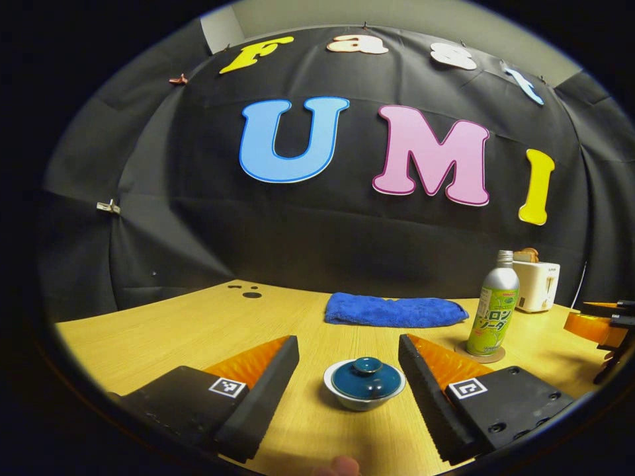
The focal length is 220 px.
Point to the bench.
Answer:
[145, 330]

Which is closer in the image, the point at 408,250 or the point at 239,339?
the point at 239,339

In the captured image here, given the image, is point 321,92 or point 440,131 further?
point 321,92

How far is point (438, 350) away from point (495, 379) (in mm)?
55

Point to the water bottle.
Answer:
[494, 305]

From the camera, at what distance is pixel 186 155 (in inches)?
23.51

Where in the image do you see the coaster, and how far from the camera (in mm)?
[492, 357], 181 mm

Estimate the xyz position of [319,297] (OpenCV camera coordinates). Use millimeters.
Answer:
(3, 189, 578)

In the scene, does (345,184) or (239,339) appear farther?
(345,184)

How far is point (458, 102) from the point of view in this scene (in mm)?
437

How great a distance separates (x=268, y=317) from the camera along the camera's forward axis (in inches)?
15.77

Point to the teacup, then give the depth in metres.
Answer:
(364, 386), 0.130 metres

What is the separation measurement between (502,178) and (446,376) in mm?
672

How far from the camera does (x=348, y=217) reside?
1.836 feet

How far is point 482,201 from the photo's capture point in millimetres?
458

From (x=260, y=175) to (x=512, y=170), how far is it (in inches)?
30.80

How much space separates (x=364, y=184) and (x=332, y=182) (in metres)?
0.087

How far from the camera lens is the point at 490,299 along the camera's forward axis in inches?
7.98

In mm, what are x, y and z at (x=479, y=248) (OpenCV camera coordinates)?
(469, 32, 484)

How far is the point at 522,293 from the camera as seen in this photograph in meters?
0.355

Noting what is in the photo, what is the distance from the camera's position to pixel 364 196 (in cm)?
54.2
